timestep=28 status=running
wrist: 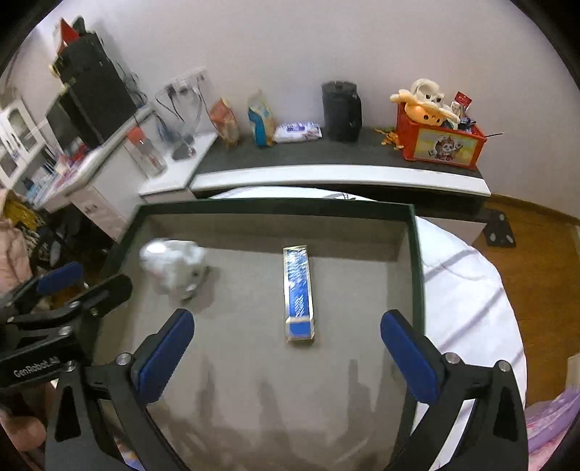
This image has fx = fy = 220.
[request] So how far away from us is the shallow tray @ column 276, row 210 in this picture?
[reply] about 18.9 cm
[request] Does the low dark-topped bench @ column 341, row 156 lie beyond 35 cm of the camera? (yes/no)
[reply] yes
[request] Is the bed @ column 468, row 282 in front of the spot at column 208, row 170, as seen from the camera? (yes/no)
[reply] yes
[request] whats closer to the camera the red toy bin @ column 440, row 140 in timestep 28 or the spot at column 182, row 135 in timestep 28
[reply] the red toy bin @ column 440, row 140 in timestep 28
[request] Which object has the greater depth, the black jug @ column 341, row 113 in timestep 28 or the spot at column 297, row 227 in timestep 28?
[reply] the black jug @ column 341, row 113 in timestep 28
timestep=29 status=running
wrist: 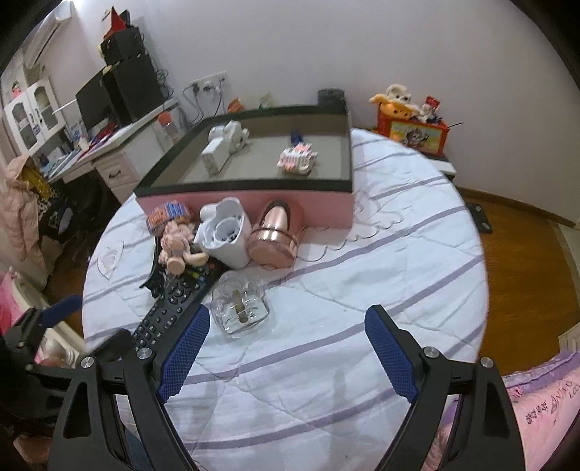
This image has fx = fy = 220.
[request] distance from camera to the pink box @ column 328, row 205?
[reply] about 20.8 cm
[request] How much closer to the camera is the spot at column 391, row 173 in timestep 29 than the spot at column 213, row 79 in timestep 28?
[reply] 45.7 cm
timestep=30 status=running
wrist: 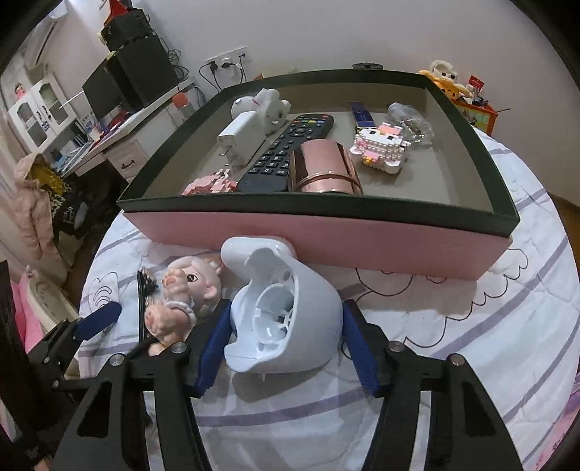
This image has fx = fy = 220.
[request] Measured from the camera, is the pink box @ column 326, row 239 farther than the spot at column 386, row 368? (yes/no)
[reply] yes
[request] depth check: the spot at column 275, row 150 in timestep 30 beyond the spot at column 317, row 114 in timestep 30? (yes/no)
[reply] no
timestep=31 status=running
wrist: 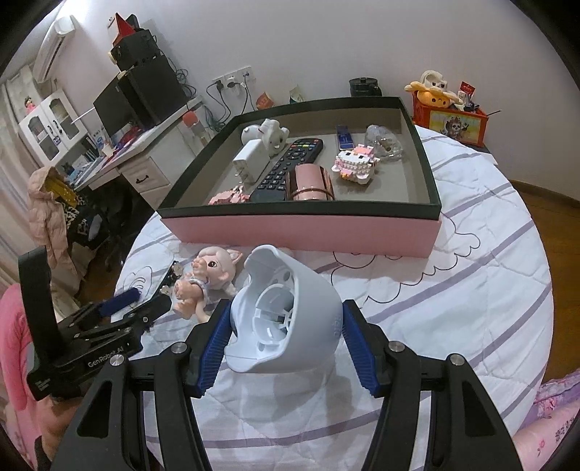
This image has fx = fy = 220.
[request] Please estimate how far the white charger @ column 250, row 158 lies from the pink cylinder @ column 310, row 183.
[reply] about 11.7 cm
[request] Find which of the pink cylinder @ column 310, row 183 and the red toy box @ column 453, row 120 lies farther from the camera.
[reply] the red toy box
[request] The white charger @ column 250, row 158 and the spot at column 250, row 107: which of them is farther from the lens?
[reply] the spot at column 250, row 107
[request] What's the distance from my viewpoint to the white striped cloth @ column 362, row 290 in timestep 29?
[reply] about 18.2 cm
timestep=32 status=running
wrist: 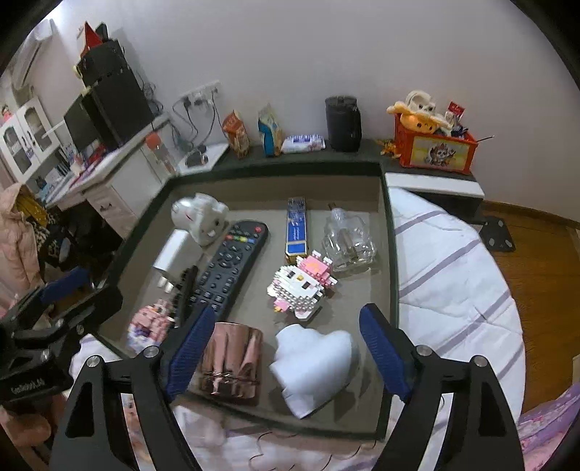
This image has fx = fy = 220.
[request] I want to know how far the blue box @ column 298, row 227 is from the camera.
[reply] about 22.2 cm
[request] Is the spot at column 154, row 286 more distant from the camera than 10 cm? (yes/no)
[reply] yes
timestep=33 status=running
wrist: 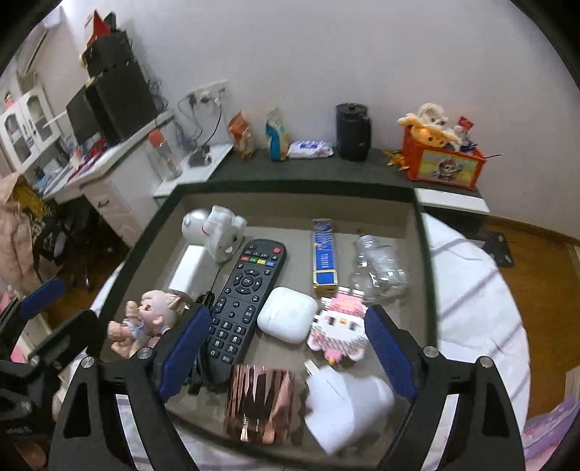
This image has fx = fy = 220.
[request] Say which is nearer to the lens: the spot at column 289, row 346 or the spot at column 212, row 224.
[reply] the spot at column 289, row 346
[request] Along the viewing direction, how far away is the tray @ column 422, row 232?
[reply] about 16.2 cm
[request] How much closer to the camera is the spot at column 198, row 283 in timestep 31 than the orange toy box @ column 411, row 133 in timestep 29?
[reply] 60.1 cm
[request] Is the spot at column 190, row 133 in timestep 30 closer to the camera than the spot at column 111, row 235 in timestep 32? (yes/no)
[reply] yes
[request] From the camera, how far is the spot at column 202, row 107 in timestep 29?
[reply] about 106.6 cm
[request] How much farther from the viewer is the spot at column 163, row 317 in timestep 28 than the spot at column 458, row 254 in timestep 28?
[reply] about 2.8 cm
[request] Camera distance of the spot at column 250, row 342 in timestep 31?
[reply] about 9.4 cm
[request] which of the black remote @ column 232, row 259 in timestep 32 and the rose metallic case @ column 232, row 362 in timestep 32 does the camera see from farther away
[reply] the black remote
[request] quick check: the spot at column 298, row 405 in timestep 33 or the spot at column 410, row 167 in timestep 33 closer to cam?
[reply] the spot at column 298, row 405 in timestep 33
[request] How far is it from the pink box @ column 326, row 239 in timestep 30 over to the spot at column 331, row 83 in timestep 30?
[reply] about 23.1 cm
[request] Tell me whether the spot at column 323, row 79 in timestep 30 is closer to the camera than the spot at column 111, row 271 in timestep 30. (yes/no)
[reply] no
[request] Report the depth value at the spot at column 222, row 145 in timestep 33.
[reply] about 107.0 cm
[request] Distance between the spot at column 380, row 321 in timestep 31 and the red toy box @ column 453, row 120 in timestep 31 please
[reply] about 95.6 cm
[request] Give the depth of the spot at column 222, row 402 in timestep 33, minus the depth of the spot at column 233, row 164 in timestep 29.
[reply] -18.6 cm
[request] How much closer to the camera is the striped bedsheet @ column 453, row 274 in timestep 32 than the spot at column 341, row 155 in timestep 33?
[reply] 70.8 cm
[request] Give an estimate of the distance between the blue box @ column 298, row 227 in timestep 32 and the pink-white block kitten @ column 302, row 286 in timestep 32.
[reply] about 7.2 cm
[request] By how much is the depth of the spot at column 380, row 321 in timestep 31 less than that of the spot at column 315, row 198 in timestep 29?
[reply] 5.6 cm
